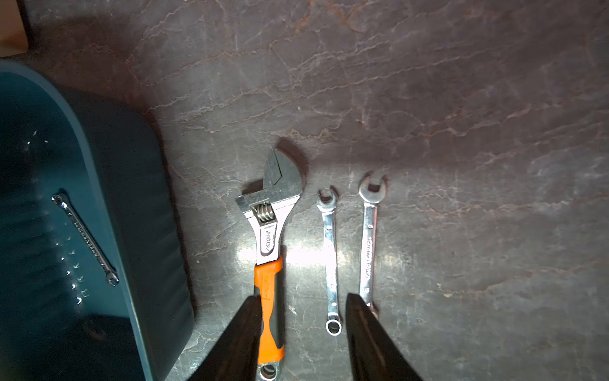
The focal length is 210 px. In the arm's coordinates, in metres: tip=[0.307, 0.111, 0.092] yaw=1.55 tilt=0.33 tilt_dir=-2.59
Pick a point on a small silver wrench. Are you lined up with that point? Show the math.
Small silver wrench: at (326, 207)
Going straight down, the gripper lands at: (321, 234)
Error right in the picture ≈ 0.005 m
Error up in the picture ≈ 0.023 m
Picture right, in the arm's axes = (cos(yaw), sin(yaw)) = (cos(1.55), sin(1.55)) = (0.021, 1.000)
Picture up, in the arm's axes = (-sin(yaw), cos(yaw)) = (-1.000, 0.021)
Move = error right × picture right + error up × picture up = 0.005 × (0.021, 1.000) + 0.023 × (-1.000, 0.021) = (-0.023, 0.005) m
Goal = tip + move = (0.307, 0.111) + (-0.023, 0.005) = (0.284, 0.116) m
Length of the move = √((-0.023)² + 0.005²) = 0.024 m
Lined up (within 0.02 m)? 0.024 ≥ 0.02, so no
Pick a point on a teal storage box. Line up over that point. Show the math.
Teal storage box: at (81, 328)
Going straight down, the gripper lands at: (321, 234)
Error right in the picture ≈ -0.249 m
Error up in the picture ≈ -0.112 m
Picture right, in the arm's axes = (cos(yaw), sin(yaw)) = (cos(1.55), sin(1.55)) = (0.021, 1.000)
Picture up, in the arm's axes = (-sin(yaw), cos(yaw)) = (-1.000, 0.021)
Move = error right × picture right + error up × picture up = -0.249 × (0.021, 1.000) + (-0.112) × (-1.000, 0.021) = (0.107, -0.251) m
Goal = tip + move = (0.307, 0.111) + (0.107, -0.251) = (0.414, -0.140) m
Length of the move = √(0.107² + (-0.251)²) = 0.273 m
Lined up already (within 0.02 m)? 0.273 ≥ 0.02, so no
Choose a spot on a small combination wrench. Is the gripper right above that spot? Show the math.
Small combination wrench: at (60, 199)
Going straight down, the gripper lands at: (321, 234)
Error right in the picture ≈ -0.247 m
Error up in the picture ≈ 0.018 m
Picture right, in the arm's axes = (cos(yaw), sin(yaw)) = (cos(1.55), sin(1.55)) = (0.021, 1.000)
Picture up, in the arm's axes = (-sin(yaw), cos(yaw)) = (-1.000, 0.021)
Move = error right × picture right + error up × picture up = -0.247 × (0.021, 1.000) + 0.018 × (-1.000, 0.021) = (-0.023, -0.247) m
Goal = tip + move = (0.307, 0.111) + (-0.023, -0.247) = (0.284, -0.136) m
Length of the move = √((-0.023)² + (-0.247)²) = 0.248 m
Lined up (within 0.02 m)? 0.248 ≥ 0.02, so no
